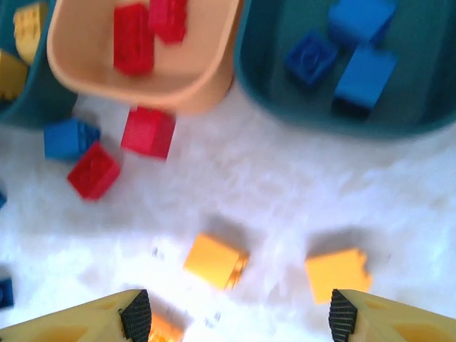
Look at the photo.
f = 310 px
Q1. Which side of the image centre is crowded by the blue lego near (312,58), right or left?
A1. right

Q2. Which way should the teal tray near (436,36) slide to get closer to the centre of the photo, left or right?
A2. left

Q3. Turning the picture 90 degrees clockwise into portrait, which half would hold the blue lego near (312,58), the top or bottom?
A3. bottom

